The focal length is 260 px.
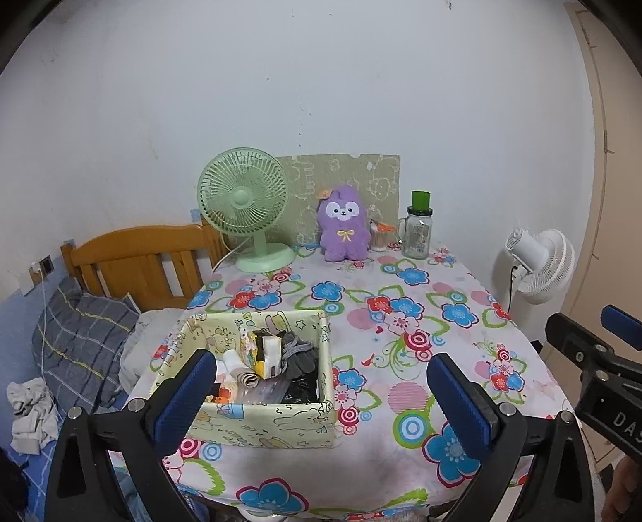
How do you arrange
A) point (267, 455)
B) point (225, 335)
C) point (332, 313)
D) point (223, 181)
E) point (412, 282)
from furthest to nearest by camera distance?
point (412, 282) → point (223, 181) → point (332, 313) → point (225, 335) → point (267, 455)

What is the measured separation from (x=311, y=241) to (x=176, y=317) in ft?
1.588

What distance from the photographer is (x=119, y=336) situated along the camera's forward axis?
2.209 ft

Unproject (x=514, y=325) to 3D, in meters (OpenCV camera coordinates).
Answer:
(0.399, 0.124, 0.401)

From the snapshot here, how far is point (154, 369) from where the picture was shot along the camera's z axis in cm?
34.7

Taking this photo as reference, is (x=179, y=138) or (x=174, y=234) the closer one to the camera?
(x=179, y=138)

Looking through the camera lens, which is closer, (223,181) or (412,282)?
(223,181)

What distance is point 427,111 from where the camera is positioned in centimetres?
65.2

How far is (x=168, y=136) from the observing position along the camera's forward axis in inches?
26.28

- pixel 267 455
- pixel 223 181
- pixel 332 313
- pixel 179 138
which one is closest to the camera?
pixel 267 455

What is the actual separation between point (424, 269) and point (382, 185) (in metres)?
0.296

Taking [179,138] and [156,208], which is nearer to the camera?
[179,138]

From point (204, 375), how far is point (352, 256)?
62.3cm

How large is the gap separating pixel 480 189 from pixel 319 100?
61.3cm

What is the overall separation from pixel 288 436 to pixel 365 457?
0.096 meters

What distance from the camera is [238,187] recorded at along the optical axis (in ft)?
1.739

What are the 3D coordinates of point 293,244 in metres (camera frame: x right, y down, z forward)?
(-0.092, -0.054, 0.842)

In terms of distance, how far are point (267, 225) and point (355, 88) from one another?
19.28 inches

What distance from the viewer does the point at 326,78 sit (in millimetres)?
617

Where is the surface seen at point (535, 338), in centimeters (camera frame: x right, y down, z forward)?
(129.2, 43.5, 107.3)

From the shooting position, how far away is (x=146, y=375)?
0.331m

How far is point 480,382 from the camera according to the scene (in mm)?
296

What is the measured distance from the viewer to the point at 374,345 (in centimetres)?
40.1
